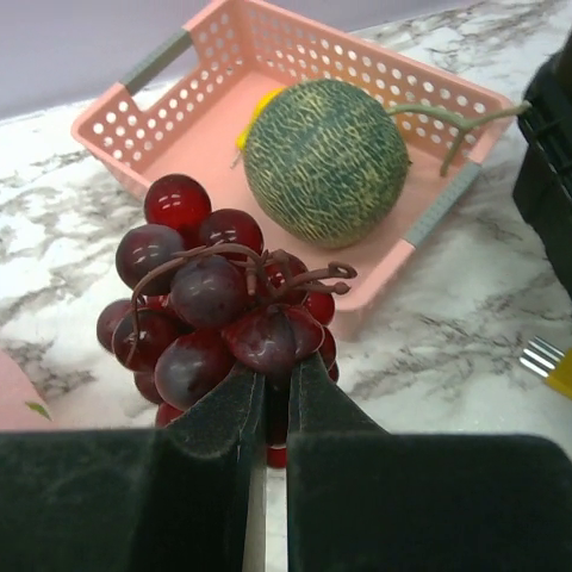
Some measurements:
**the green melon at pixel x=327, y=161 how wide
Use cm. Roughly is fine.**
11 centimetres.

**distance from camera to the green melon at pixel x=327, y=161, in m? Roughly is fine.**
0.30 metres.

